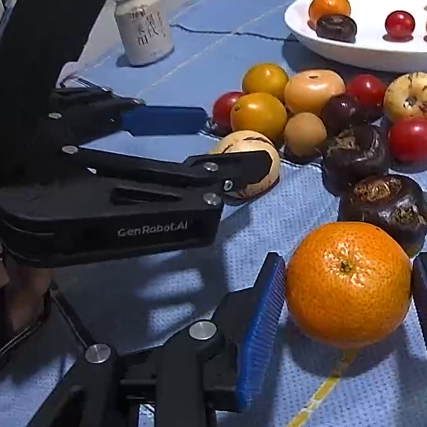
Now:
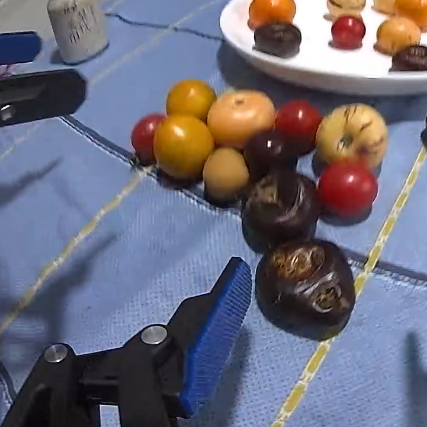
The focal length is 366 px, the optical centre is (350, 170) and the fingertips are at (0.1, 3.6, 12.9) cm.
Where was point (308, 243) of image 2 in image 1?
[386, 176]
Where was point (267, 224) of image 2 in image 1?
[348, 164]
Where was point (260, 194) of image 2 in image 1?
[340, 143]
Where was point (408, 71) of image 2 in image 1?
out of view
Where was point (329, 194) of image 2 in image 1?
[399, 142]
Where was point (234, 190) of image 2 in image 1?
[314, 144]
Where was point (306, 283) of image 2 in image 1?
[387, 204]
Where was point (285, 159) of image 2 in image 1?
[358, 118]
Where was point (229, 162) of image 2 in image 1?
[308, 122]
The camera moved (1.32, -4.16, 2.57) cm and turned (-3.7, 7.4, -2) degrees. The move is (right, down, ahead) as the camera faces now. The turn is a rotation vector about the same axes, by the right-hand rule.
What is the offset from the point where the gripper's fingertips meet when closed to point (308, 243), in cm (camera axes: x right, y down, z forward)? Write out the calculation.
Match in image 1: (386, 176)
Lens distortion: small
Without the rotation = (386, 176) rotated by (3.7, -7.4, 2) degrees = (339, 153)
Disparity in y = 153 − 243 = -90 px
Pixels from centre = 153 − 170 = -17 px
Depth = (focal length × move down − pixels from centre × move ahead) / disparity = (366 × (-4.16) − (-17) × 2.57) / (-90) = (-1522.56 − (-43.69)) / (-90) = -1478.87 / (-90) = 16.4 cm
Right of the camera = (x − centre x) × depth / focal length = (308 − 350) × 16.4 / 366 = -1.9 cm
Down from the camera = (y − centre y) × depth / focal length = (243 − 170) × 16.4 / 366 = 3.3 cm
Offset = (right, down, depth) − fingertips = (-1.9, 3.3, 16.4) − (0.1, 3.6, 12.9) = (-2.0, -0.3, 3.5) cm
Would the fingertips close on that exact spot? no
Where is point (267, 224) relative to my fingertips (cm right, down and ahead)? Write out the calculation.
Match in image 1: (348, 164)
Lens distortion: small
Without the rotation = (348, 164) rotated by (3.7, -7.4, 2) degrees = (301, 139)
Disparity in y = 139 − 224 = -85 px
Pixels from centre = 139 − 170 = -31 px
Depth = (focal length × move down − pixels from centre × move ahead) / disparity = (366 × (-4.16) − (-31) × 2.57) / (-85) = (-1522.56 − (-79.67)) / (-85) = -1442.89 / (-85) = 17.0 cm
Right of the camera = (x − centre x) × depth / focal length = (267 − 350) × 17.0 / 366 = -3.9 cm
Down from the camera = (y − centre y) × depth / focal length = (224 − 170) × 17.0 / 366 = 2.5 cm
Offset = (right, down, depth) − fingertips = (-3.9, 2.5, 17.0) − (0.1, 3.6, 12.9) = (-4.0, -1.1, 4.1) cm
Would the fingertips close on that exact spot? no
